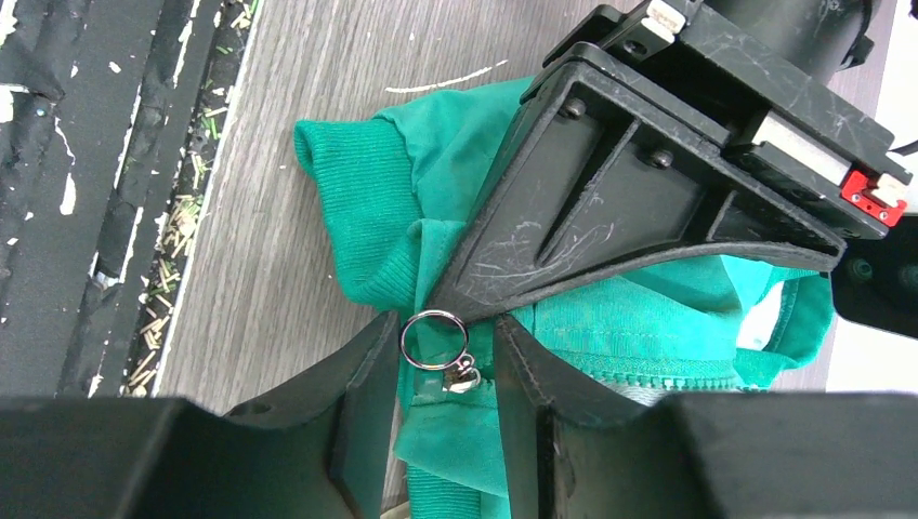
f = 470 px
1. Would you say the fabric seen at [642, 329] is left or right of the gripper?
right
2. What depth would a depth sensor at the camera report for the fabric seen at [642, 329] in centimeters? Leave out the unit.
14.7
